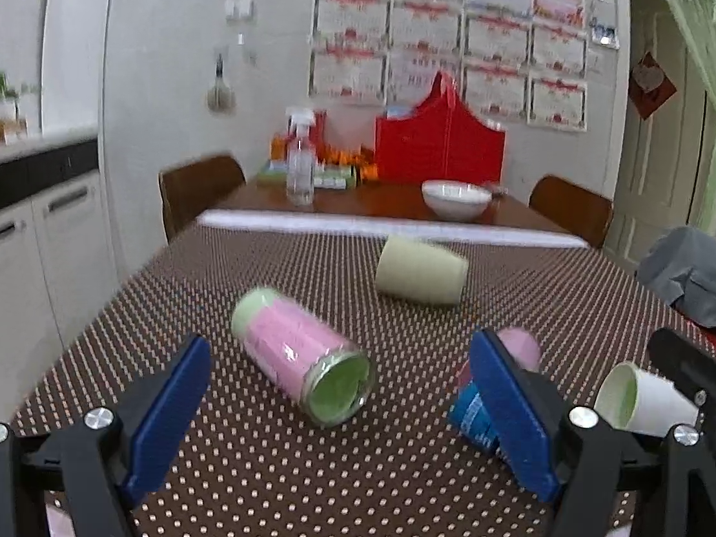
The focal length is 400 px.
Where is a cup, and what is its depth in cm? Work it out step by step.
Pixel: (416, 270)
Edge pixels: (379, 261), (464, 282)
Span in the image = sqrt((464 - 379)^2 + (282 - 261)^2) = 88 px
Real span ≈ 10.6 cm
Depth = focal length * real span / span in the image = 400 * 10.6 / 88 = 48.2 cm
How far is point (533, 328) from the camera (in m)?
0.442
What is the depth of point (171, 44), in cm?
126.9
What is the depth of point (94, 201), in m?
1.356
